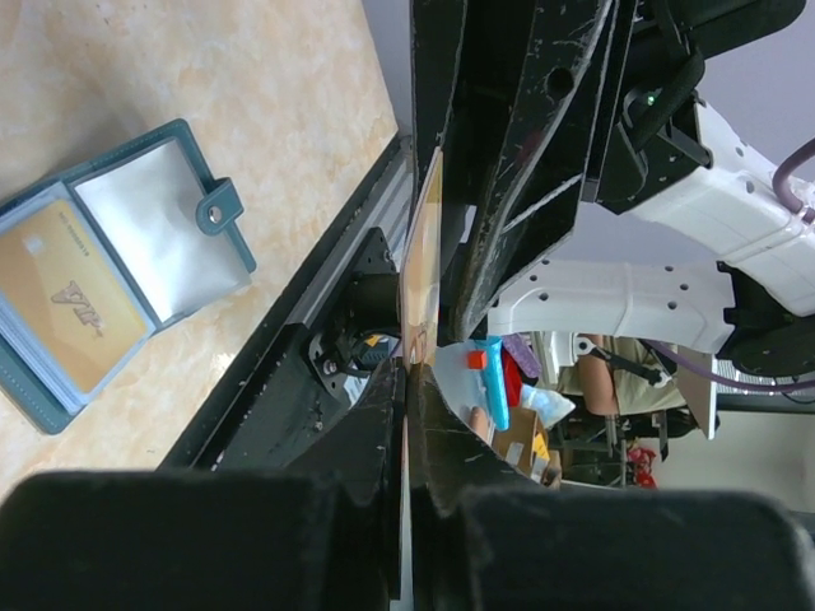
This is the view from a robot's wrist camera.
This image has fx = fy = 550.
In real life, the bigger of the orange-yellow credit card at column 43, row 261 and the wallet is the wallet.
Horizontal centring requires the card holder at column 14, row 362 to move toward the right.
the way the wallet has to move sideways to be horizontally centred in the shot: right.
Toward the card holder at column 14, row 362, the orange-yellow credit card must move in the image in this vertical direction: down.
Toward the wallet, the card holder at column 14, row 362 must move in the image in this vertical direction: up.
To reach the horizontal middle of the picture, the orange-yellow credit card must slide right.
